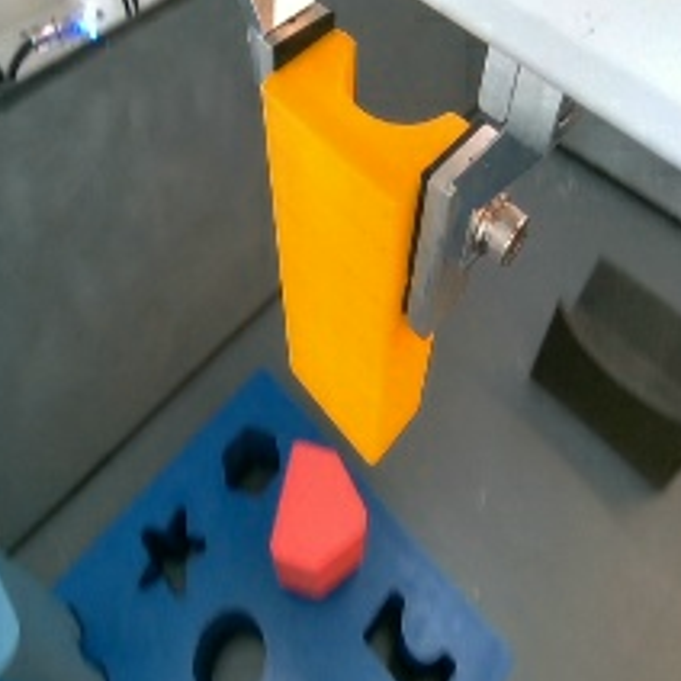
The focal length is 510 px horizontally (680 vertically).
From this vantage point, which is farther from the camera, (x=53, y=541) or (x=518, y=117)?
(x=53, y=541)

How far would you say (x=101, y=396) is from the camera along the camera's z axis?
40.4 cm

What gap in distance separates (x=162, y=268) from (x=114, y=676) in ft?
0.777

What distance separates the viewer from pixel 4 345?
0.365m

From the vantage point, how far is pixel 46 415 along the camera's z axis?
0.383 m

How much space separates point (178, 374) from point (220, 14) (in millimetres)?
244

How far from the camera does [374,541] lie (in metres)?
0.331

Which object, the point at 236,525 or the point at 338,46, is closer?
the point at 338,46

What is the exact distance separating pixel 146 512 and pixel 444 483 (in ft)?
0.737

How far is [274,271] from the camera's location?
0.482 m

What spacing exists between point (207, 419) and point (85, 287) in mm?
126

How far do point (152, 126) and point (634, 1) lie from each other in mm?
417

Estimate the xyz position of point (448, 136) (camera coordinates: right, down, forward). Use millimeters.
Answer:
(26, -37, 121)

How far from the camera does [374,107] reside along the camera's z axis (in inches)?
20.90

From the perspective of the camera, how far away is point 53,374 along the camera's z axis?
38.4cm

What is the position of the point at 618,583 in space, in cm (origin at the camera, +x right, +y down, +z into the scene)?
(20.1, 13.2, 36.7)

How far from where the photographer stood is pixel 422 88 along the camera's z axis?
22.18 inches

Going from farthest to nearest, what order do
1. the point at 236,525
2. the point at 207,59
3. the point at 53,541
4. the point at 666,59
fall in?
1. the point at 207,59
2. the point at 53,541
3. the point at 236,525
4. the point at 666,59

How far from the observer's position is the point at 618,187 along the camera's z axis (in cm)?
55.5

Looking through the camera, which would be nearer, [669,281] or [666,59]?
[666,59]

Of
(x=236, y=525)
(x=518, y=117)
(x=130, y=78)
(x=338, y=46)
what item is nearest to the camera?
(x=518, y=117)

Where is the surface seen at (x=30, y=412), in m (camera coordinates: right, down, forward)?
(-0.237, 0.042, 0.377)

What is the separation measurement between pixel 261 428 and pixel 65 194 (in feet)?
0.679
